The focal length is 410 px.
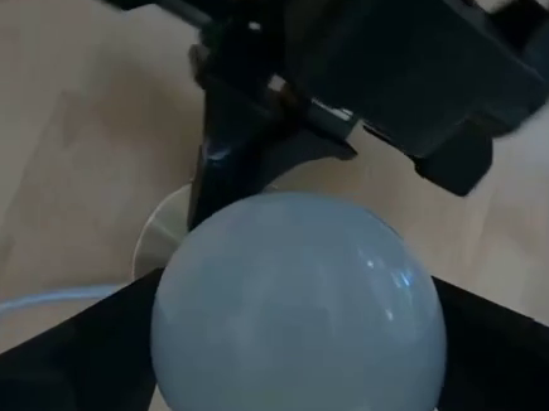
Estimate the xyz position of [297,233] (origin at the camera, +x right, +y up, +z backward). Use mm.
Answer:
(4, -5, -76)

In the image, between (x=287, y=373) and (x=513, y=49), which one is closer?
(x=287, y=373)

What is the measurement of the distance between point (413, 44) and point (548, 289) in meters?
0.261

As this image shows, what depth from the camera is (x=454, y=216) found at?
26.5 centimetres

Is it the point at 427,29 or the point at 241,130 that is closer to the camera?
the point at 427,29

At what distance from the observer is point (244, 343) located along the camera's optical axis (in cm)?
7.2

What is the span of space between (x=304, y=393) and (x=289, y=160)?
10.9cm

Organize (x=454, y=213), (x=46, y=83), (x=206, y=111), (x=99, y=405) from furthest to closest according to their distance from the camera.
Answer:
(x=454, y=213) → (x=46, y=83) → (x=206, y=111) → (x=99, y=405)

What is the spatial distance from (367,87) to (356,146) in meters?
0.148

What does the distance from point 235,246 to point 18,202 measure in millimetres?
163

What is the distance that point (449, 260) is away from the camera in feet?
0.862

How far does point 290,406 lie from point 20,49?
208mm

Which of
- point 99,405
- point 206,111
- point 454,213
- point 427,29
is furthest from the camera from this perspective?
point 454,213

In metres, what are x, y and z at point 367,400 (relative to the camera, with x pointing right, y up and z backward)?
(0.016, -0.034, -0.072)

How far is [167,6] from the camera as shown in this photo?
144 mm

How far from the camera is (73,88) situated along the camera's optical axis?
20.0cm

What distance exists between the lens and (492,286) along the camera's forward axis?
0.891 feet

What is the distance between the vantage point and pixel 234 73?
0.143 metres

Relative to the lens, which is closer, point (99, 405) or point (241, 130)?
point (99, 405)

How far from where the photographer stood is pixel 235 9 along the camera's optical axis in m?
0.142

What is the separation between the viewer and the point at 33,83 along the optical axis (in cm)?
19.4

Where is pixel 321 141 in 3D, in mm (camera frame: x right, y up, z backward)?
(18, 25, -162)
